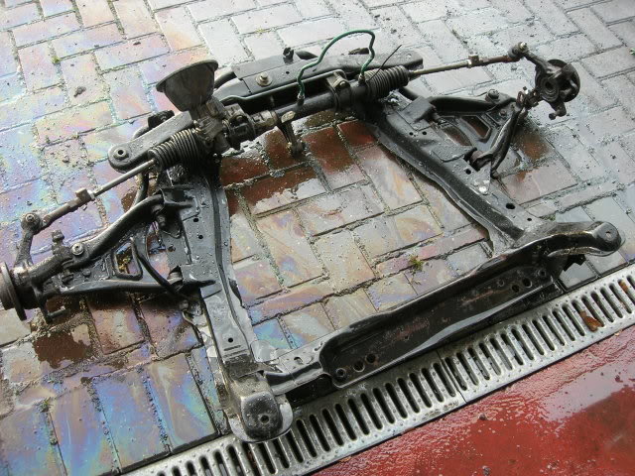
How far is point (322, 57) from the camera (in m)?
1.596
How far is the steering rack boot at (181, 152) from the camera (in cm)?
155.2
